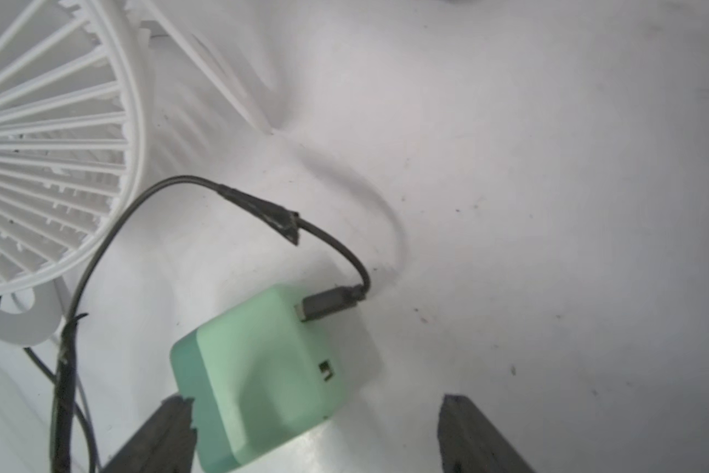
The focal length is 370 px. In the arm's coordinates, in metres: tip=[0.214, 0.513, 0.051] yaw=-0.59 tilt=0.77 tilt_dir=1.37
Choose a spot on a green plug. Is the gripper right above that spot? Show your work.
Green plug: pixel (261, 377)
Spot straight below the gripper: (333, 409)
Gap right in the picture ≈ -0.020 m
Gap up in the picture ≈ 0.007 m
Picture right, in the arm's axes = (cos(yaw), sin(yaw)) = (cos(-0.59), sin(-0.59)) = (0.831, -0.556)
Picture up, in the arm's axes = (-sin(yaw), cos(yaw)) = (0.556, 0.831)
Move = gap right * picture right + gap up * picture up = -0.020 * (0.831, -0.556) + 0.007 * (0.556, 0.831) = (-0.013, 0.017) m
Goal = tip + move = (0.214, 0.513) + (-0.013, 0.017) = (0.201, 0.530) m
Distance to move = sqrt((-0.013)^2 + 0.017^2) = 0.021 m
Lined up (within 0.02 m)? 0.021 >= 0.02, so no
